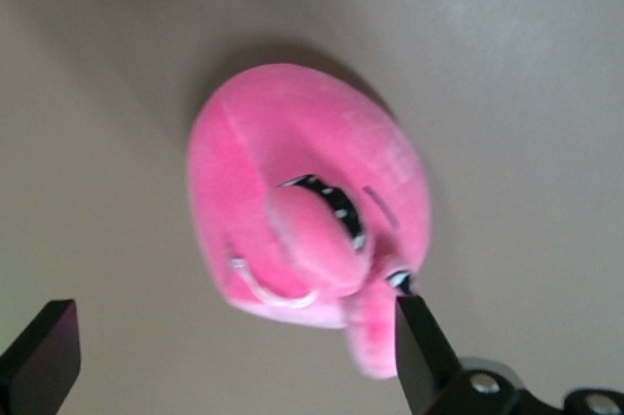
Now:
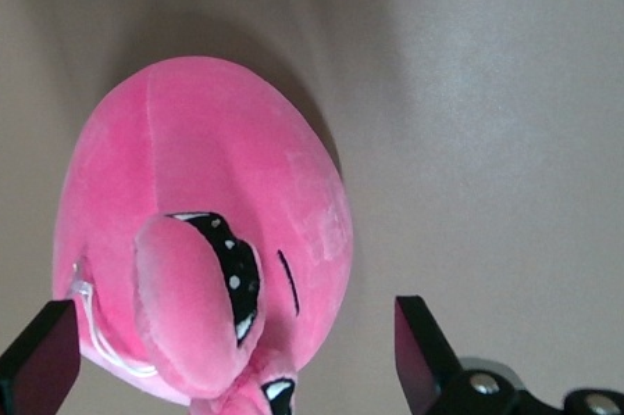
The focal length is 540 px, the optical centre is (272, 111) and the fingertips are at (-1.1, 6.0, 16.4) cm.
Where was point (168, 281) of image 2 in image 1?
[297, 224]
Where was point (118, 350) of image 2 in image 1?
[279, 295]
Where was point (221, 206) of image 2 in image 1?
[311, 169]
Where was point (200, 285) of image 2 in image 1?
[318, 220]
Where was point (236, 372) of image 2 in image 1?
[364, 271]
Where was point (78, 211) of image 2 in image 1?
[210, 213]
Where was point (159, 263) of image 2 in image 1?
[286, 215]
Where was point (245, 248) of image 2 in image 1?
[339, 191]
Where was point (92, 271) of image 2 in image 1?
[238, 249]
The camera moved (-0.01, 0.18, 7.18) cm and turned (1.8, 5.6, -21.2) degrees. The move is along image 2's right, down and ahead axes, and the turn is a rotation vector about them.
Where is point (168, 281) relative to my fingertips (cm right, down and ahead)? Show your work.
Match in image 1: (297, 224)
Lens distortion: small
With the camera's turn undone = (297, 224) rotated by (-1.8, -5.6, 21.2) degrees = (199, 234)
Parallax in y = 234 - 281 = -47 px
Pixels from centre = 234 - 111 = 123 px
Depth = (focal length * move down - pixels from centre * move ahead) / parallax = (540 * 0.18 - 123 * 7.18) / (-47) = (97.2 - 883.14) / (-47) = -785.94 / (-47) = 16.7 cm
Right of the camera = (x - centre x) * depth / focal length = (168 - 272) * 16.7 / 540 = -3.2 cm
Down from the camera = (y - centre y) * depth / focal length = (281 - 111) * 16.7 / 540 = 5.3 cm
Offset = (right, down, depth) - fingertips = (-3.2, 5.3, 16.7) - (-1.1, 6.0, 16.4) = (-2.1, -0.7, 0.3) cm
If I closed now, would that point be between the fingertips? maybe
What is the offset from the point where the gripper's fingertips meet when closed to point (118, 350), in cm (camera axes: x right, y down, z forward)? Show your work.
Match in image 1: (279, 295)
Lens distortion: small
With the camera's turn undone = (279, 295) rotated by (-1.8, -5.6, 21.2) degrees = (155, 296)
Parallax in y = 296 - 350 = -54 px
Pixels from centre = 296 - 111 = 185 px
Depth = (focal length * move down - pixels from centre * move ahead) / parallax = (540 * 0.18 - 185 * 7.18) / (-54) = (97.2 - 1328.3) / (-54) = -1231.1 / (-54) = 22.8 cm
Right of the camera = (x - centre x) * depth / focal length = (118 - 272) * 22.8 / 540 = -6.5 cm
Down from the camera = (y - centre y) * depth / focal length = (350 - 111) * 22.8 / 540 = 10.1 cm
Offset = (right, down, depth) - fingertips = (-6.5, 10.1, 22.8) - (-1.1, 6.0, 16.4) = (-5.4, 4.1, 6.4) cm
If I closed now, would that point be between the fingertips? no
